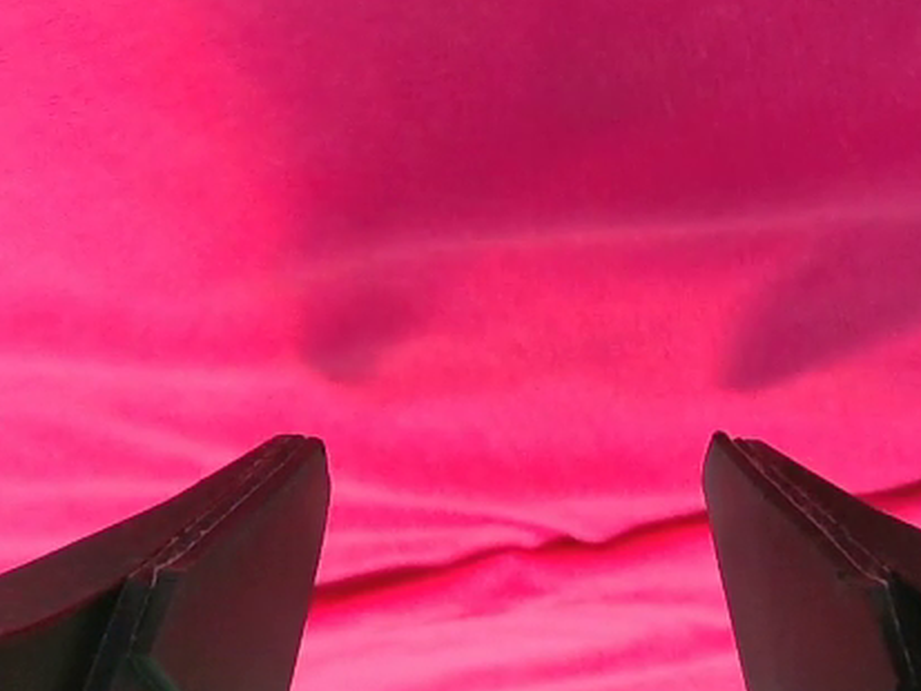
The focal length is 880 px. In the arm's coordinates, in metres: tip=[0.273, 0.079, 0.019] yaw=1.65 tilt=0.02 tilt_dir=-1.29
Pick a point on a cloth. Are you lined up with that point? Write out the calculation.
Cloth: at (509, 148)
Spot straight below the gripper: (501, 413)
Gap right in the image ≈ 0.001 m
Gap up in the image ≈ 0.055 m
Image right, in the arm's axes = (cos(yaw), sin(yaw)) = (cos(1.65), sin(1.65)) = (-0.079, 0.997)
Image up, in the arm's axes = (-sin(yaw), cos(yaw)) = (-0.997, -0.079)
Move = gap right × image right + gap up × image up = 0.001 × (-0.079, 0.997) + 0.055 × (-0.997, -0.079) = (-0.055, -0.003) m
New position = tip + move = (0.273, 0.079) + (-0.055, -0.003) = (0.218, 0.076) m
Distance to move = √((-0.055)² + (-0.003)²) = 0.055 m
Lined up (within 0.02 m)? 0.055 ≥ 0.02, so no
